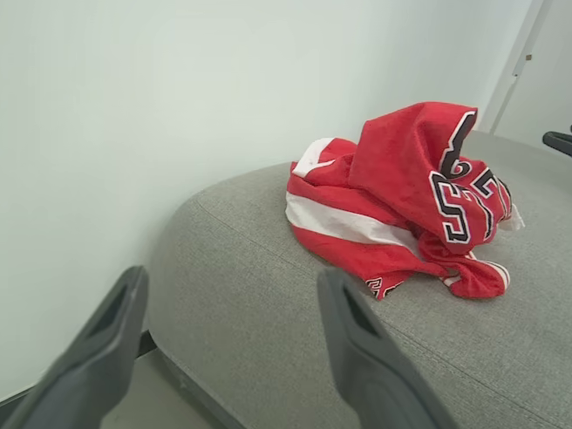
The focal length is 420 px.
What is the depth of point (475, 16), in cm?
104.7
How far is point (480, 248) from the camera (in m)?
0.474
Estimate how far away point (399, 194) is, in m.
0.382
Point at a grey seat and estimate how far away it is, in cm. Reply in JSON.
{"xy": [534, 358], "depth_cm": 35.5}
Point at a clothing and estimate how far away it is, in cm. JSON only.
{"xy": [395, 204], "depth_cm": 38.6}
